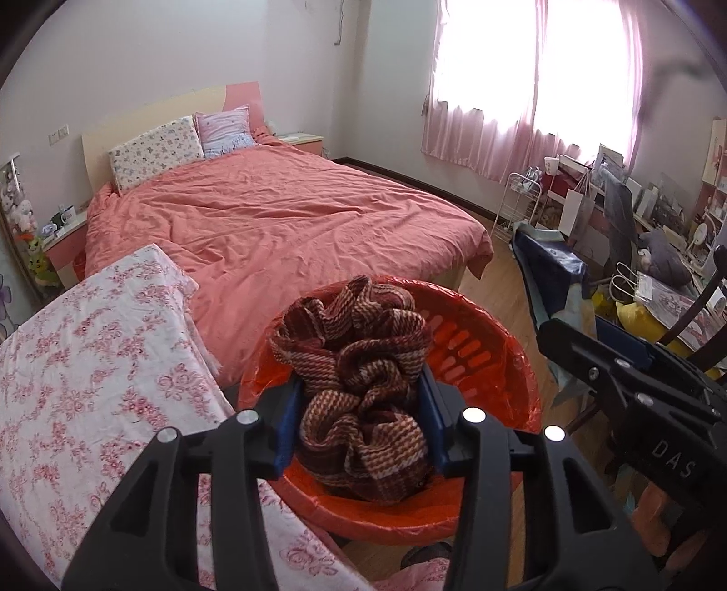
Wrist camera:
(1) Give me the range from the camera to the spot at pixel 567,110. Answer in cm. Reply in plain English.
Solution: The camera is 123.2 cm from the spot at pixel 567,110.
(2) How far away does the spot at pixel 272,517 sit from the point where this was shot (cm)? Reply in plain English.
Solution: The depth is 13.5 cm.
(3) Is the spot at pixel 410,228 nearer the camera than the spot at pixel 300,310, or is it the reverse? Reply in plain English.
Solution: The spot at pixel 300,310.
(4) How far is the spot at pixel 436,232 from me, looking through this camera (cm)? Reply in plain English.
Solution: 93.8 cm.
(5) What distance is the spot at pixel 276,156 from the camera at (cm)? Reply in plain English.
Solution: That's 157.9 cm.
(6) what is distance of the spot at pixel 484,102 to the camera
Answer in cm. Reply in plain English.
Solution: Looks like 167.6 cm.
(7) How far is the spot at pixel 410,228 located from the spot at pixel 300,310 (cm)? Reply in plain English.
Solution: ~86.8 cm
